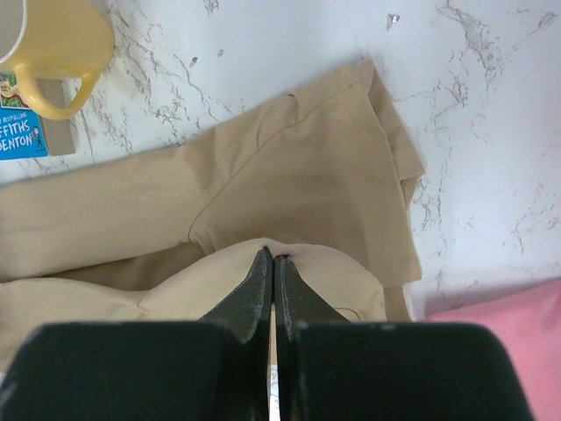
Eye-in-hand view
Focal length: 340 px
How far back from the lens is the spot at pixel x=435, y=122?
About 28.1 centimeters
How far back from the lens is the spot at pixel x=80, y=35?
About 26.4 centimeters
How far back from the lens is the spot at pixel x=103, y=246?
About 35.9 centimeters
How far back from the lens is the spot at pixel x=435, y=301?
About 31.4 centimeters
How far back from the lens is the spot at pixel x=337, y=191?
About 30.6 centimeters
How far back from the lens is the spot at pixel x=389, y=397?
About 3.0 centimeters
